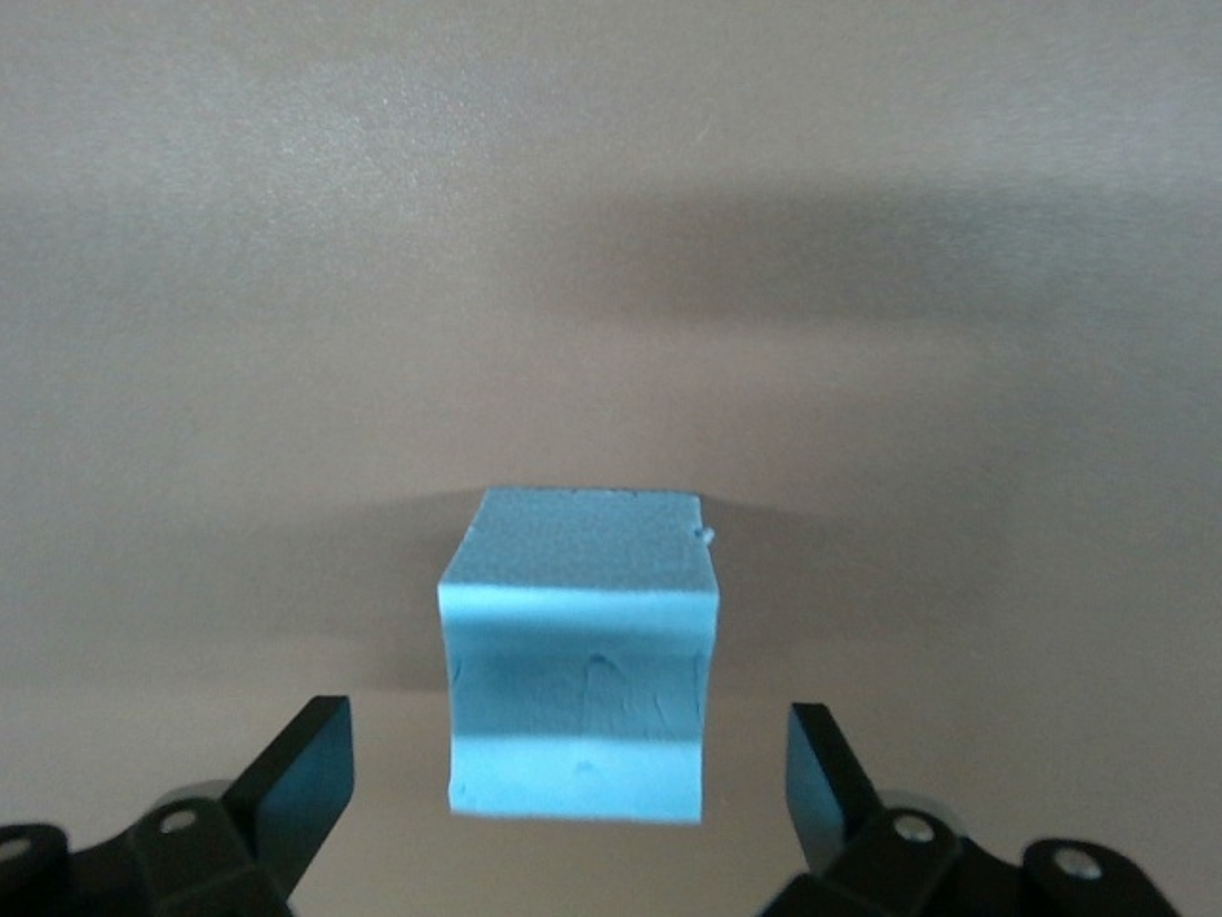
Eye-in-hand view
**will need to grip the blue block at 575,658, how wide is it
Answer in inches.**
2.1 inches

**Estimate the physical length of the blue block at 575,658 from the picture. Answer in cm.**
8.0 centimeters

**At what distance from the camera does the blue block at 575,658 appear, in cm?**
15.0 centimeters

